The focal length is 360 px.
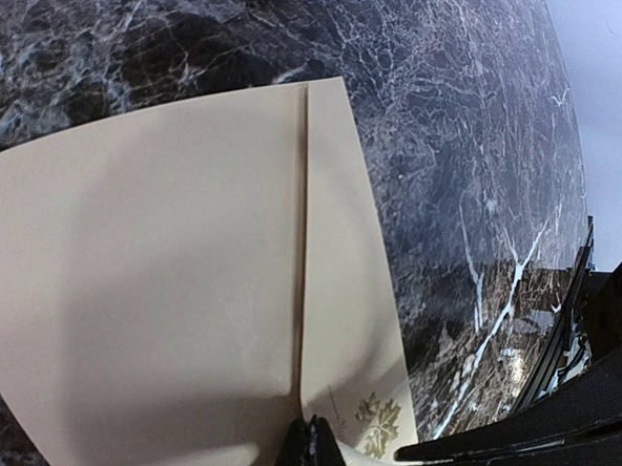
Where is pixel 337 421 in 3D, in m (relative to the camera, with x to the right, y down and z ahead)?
(0.009, 0.059, 0.102)

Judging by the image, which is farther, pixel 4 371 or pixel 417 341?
pixel 417 341

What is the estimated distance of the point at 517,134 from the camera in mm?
216

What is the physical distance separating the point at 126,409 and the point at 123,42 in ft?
0.261

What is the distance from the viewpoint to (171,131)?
0.237 feet

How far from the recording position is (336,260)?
103mm

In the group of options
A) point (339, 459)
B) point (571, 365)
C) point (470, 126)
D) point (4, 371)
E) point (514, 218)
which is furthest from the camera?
point (571, 365)

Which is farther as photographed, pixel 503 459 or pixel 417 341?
pixel 417 341

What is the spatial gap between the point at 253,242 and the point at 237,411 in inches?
1.67

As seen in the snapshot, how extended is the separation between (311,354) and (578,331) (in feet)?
1.422

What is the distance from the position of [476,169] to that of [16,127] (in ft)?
0.596

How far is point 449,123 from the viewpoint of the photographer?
149 millimetres

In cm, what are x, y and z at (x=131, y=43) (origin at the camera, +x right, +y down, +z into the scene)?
(-3.9, -4.2, 6.5)

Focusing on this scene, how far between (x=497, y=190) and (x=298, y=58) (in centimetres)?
14.4

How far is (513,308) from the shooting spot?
0.681ft

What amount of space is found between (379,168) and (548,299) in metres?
0.269

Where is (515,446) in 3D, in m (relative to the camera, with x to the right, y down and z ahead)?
(0.051, 0.052, 0.068)

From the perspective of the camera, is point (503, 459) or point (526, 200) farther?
point (526, 200)

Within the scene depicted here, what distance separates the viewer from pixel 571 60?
428mm

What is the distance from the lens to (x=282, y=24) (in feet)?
0.299

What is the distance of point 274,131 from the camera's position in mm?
89

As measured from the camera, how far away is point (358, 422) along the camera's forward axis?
4.25 inches

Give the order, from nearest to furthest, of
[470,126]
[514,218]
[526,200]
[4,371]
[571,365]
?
[4,371]
[470,126]
[514,218]
[526,200]
[571,365]
